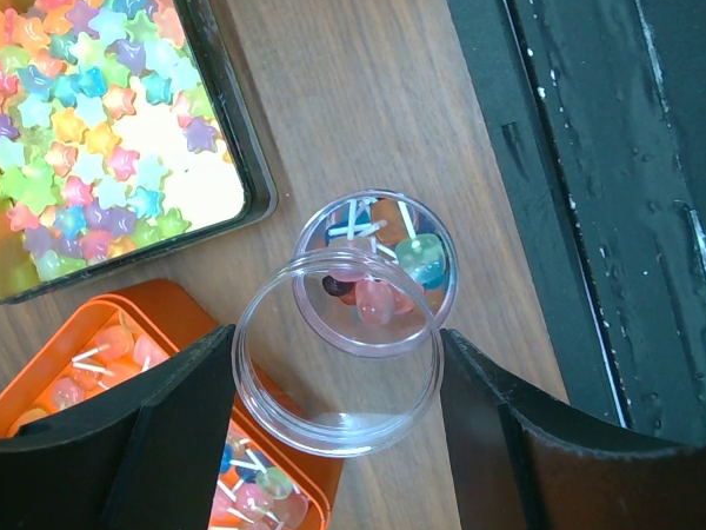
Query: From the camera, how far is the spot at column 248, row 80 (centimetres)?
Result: 27.9 centimetres.
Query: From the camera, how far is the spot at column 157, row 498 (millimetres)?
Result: 86 millimetres.
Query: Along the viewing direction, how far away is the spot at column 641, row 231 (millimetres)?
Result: 261 millimetres.
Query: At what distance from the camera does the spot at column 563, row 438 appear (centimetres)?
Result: 6.5 centimetres.
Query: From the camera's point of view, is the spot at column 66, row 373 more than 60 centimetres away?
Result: No.
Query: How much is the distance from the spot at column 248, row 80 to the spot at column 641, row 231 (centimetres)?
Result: 25.0 centimetres.
